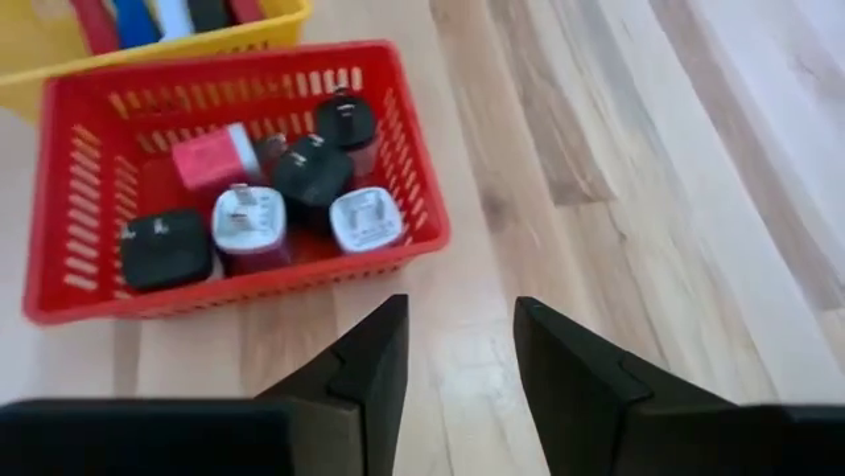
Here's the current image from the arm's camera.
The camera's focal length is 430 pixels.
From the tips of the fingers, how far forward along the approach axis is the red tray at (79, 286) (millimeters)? 54 mm
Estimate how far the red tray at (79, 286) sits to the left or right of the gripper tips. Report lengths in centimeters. 14.5 cm to the left
